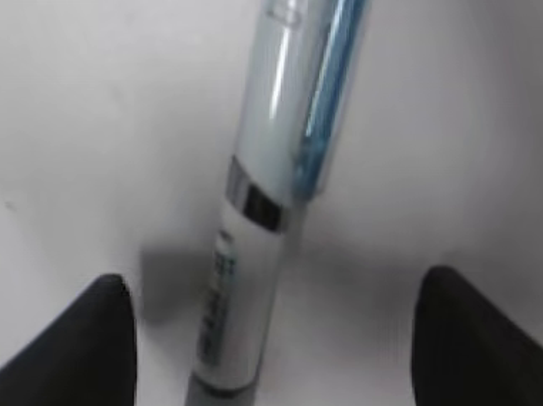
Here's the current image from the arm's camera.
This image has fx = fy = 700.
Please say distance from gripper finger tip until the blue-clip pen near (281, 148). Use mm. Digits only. 33
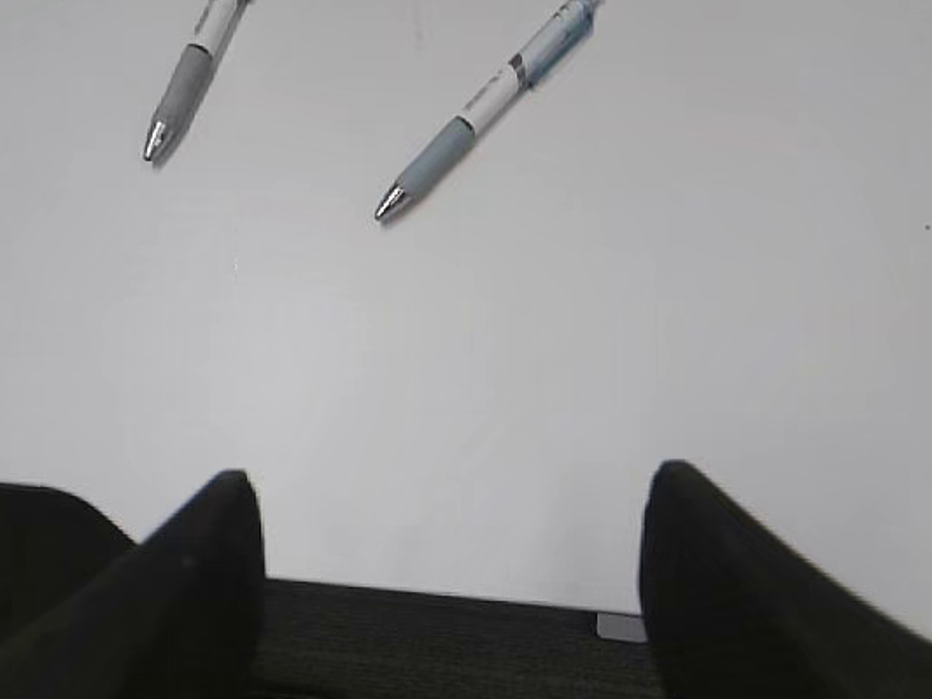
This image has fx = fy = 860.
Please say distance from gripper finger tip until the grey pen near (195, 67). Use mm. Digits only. 299
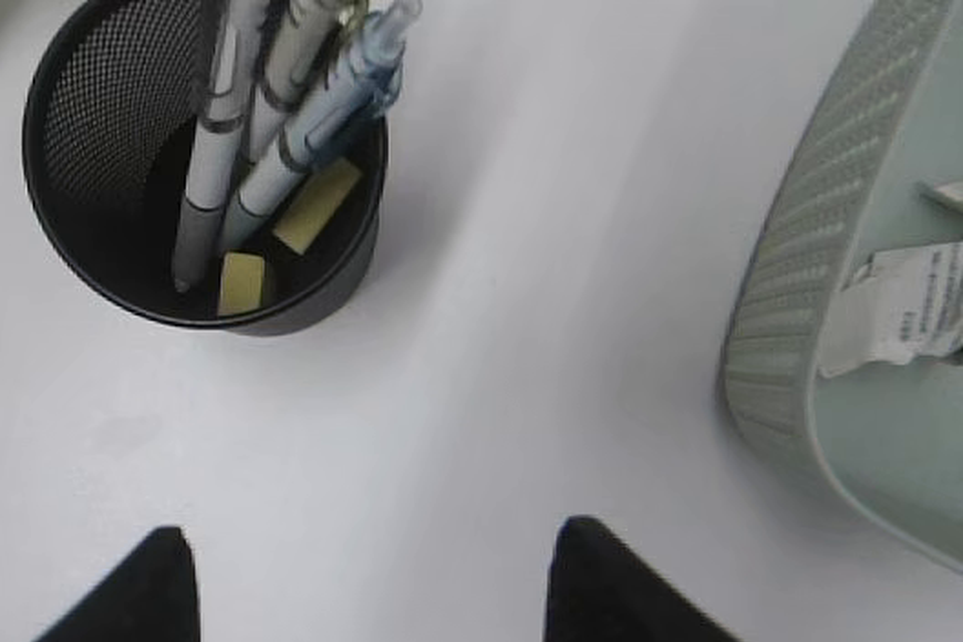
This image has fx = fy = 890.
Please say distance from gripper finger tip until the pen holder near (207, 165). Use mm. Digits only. 149
